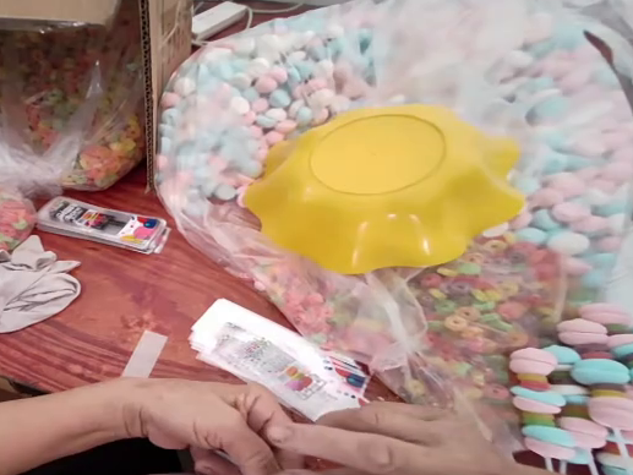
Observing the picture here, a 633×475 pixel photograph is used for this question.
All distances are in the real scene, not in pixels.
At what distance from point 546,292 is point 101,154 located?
483 mm

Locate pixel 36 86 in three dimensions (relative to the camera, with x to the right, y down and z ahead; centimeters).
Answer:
(-34.3, -26.9, 44.6)

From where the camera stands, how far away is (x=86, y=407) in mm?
195

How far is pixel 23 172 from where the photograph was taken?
36.7 centimetres

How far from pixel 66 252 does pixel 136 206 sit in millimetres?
123

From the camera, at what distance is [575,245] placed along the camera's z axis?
19.45 inches

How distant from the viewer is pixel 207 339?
35.6cm

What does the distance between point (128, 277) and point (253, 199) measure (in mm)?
194

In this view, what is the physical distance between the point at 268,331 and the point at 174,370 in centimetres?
10.7

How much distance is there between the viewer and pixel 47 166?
1.250 ft

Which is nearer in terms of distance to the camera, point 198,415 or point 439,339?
point 198,415

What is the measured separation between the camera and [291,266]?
0.423 m

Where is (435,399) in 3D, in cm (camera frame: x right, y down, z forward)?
(9.7, 18.3, 37.4)

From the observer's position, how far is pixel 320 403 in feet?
1.140

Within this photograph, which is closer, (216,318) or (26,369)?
(26,369)

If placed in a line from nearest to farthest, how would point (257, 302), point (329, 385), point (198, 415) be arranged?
point (198, 415) < point (329, 385) < point (257, 302)

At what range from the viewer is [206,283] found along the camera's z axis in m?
0.409

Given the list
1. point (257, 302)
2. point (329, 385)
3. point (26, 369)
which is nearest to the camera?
point (26, 369)

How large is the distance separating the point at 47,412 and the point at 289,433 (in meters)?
0.153

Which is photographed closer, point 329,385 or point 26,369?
point 26,369

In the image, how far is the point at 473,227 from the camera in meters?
0.460

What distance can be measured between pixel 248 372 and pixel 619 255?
37.6 centimetres

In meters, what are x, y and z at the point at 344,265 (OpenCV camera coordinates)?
(0.027, 0.040, 0.456)
